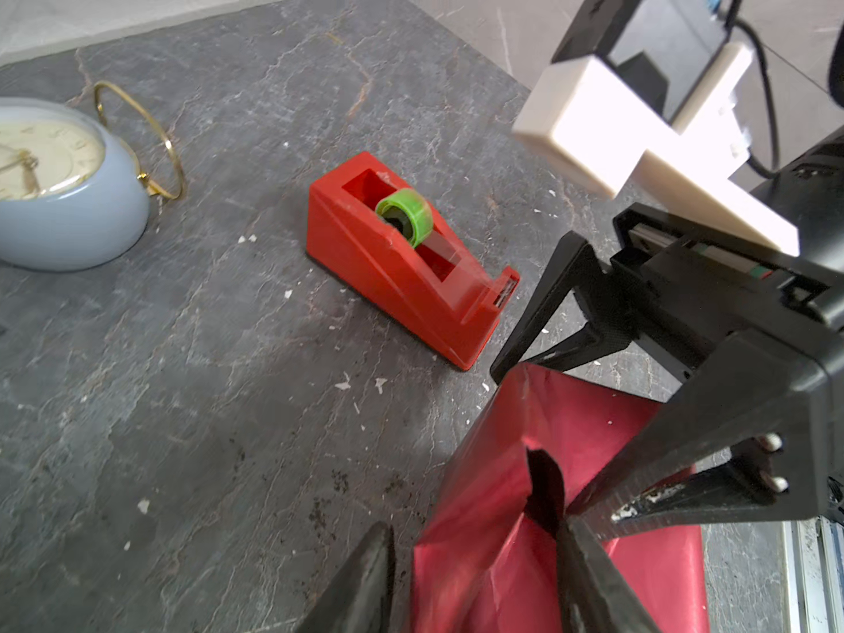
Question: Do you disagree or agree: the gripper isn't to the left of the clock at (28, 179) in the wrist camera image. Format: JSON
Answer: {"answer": "agree"}

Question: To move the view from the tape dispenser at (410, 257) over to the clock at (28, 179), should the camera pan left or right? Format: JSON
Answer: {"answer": "left"}

